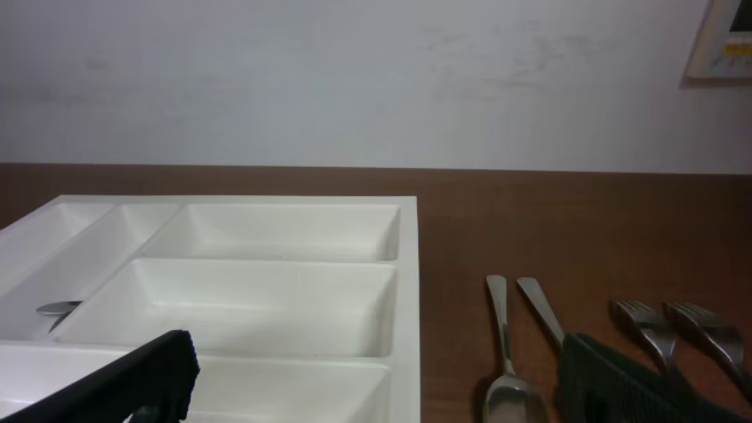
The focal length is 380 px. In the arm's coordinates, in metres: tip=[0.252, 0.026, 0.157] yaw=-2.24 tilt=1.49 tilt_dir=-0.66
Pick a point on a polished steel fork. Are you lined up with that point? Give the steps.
Polished steel fork: pixel (638, 319)
Where the gripper would land if lowered straight down: below the image
Error right in the image ≈ 0.212 m
Error up in the image ≈ 0.164 m
Image right, in the arm's axes = (cos(yaw), sin(yaw)) = (cos(-2.24), sin(-2.24)) = (-0.620, -0.784)
Image up, in the arm's axes = (-sin(yaw), cos(yaw)) = (0.784, -0.620)
Move = error right × image right + error up × image up = 0.212 × (-0.620, -0.784) + 0.164 × (0.784, -0.620) = (-0.003, -0.268) m
New position = tip + move = (0.252, 0.026) + (-0.003, -0.268) = (0.249, -0.242) m
Distance to move = √((-0.003)² + (-0.268)²) = 0.268 m
Lined up (within 0.02 m)? 0.268 ≥ 0.02, so no
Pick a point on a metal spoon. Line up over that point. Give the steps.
Metal spoon: pixel (512, 404)
Where the gripper would land if lowered straight down: below the image
Error right in the image ≈ 0.090 m
Error up in the image ≈ 0.096 m
Image right, in the arm's axes = (cos(yaw), sin(yaw)) = (cos(-2.24), sin(-2.24)) = (-0.620, -0.784)
Image up, in the arm's axes = (-sin(yaw), cos(yaw)) = (0.784, -0.620)
Move = error right × image right + error up × image up = 0.090 × (-0.620, -0.784) + 0.096 × (0.784, -0.620) = (0.019, -0.130) m
New position = tip + move = (0.252, 0.026) + (0.019, -0.130) = (0.271, -0.104) m
Distance to move = √(0.019² + (-0.130)²) = 0.131 m
Lined up before moving (within 0.02 m)? 0.131 ≥ 0.02, so no
